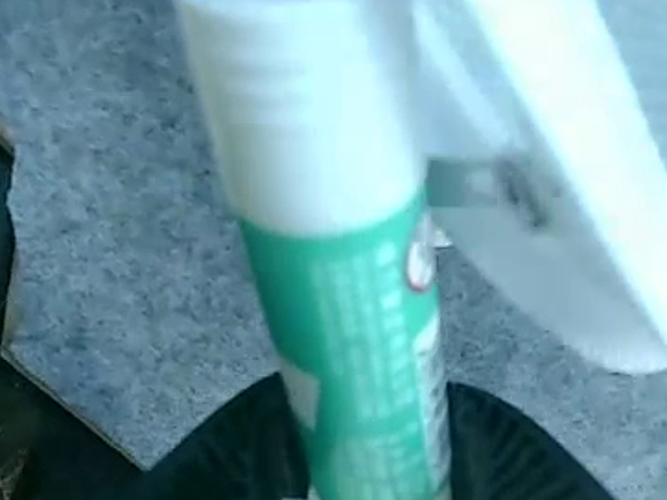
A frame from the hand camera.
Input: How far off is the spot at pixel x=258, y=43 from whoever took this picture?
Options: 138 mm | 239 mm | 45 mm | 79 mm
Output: 79 mm
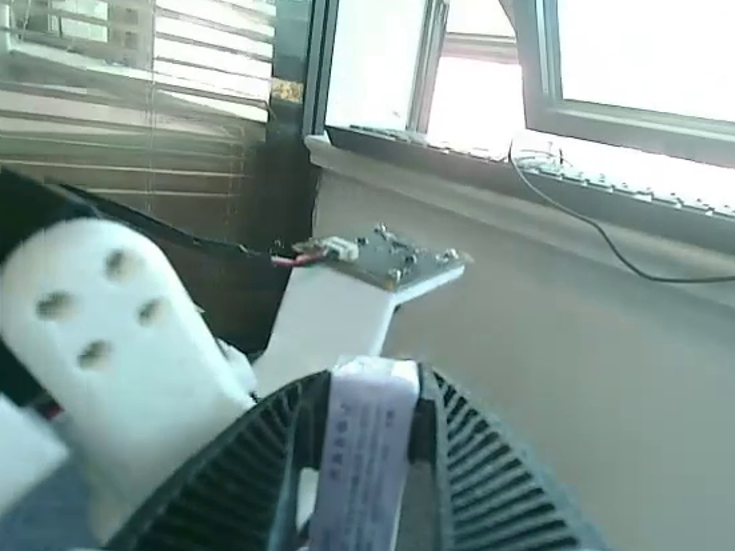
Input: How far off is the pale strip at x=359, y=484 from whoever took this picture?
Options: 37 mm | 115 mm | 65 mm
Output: 115 mm
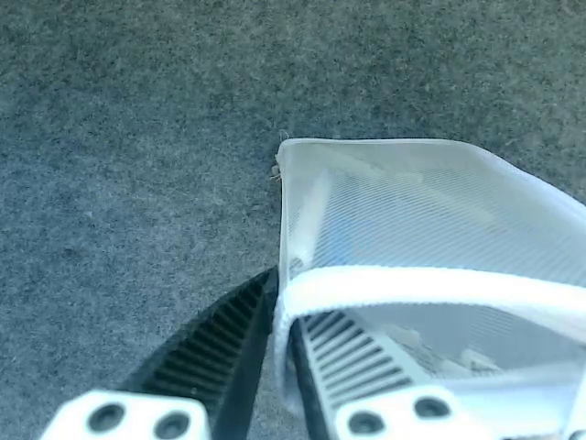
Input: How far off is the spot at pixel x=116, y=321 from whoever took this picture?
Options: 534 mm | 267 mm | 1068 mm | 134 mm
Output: 267 mm
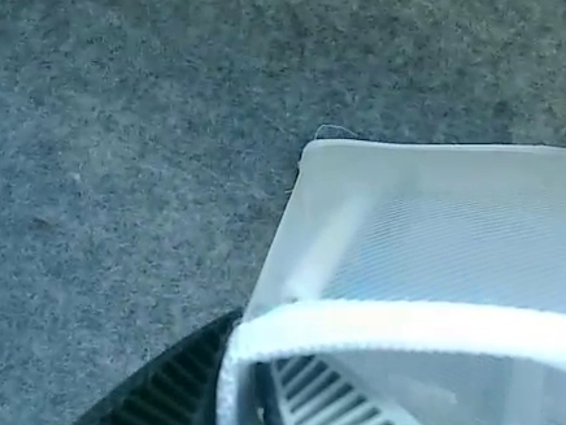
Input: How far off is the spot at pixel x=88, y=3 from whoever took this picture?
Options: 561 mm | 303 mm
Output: 303 mm
